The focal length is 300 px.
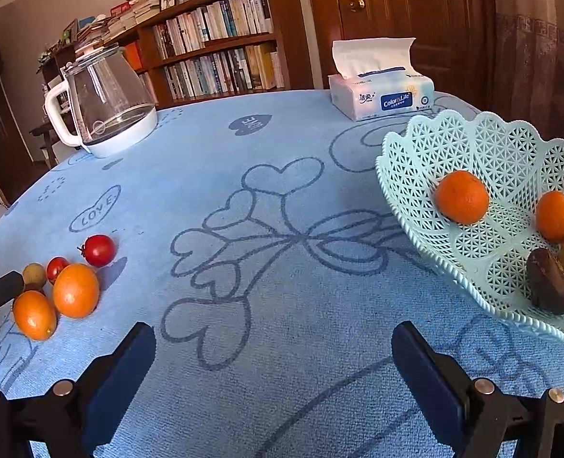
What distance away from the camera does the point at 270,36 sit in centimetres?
102.9

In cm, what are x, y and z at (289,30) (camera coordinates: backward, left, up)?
(-103.8, -3.8, 83.8)

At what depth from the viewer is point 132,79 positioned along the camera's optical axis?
42.3 centimetres

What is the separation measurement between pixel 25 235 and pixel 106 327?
27.0cm

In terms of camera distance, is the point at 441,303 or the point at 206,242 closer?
the point at 441,303

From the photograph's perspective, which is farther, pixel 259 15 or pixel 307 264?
pixel 259 15

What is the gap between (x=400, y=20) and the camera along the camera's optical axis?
3.049 feet

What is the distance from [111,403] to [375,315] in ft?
0.44

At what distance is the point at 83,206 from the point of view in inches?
12.41

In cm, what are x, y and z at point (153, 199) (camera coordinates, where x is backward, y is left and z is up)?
(-29.0, 13.5, 3.2)

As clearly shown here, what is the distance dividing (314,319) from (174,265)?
115 millimetres

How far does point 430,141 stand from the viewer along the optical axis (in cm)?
21.2

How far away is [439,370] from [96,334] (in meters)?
0.21

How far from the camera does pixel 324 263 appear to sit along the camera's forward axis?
0.617ft

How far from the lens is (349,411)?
4.54 inches

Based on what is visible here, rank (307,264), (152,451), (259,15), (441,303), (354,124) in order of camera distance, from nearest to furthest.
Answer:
(152,451) < (441,303) < (307,264) < (354,124) < (259,15)

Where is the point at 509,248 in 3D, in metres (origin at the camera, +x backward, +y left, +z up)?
(-0.162, -0.161, -0.011)

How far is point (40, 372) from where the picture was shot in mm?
145

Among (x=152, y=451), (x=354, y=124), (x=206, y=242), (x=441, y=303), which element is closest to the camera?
(x=152, y=451)

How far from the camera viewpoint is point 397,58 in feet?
1.14

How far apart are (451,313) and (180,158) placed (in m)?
0.34

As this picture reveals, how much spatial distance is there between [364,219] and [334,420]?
5.64 inches

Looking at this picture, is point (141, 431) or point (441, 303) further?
point (441, 303)
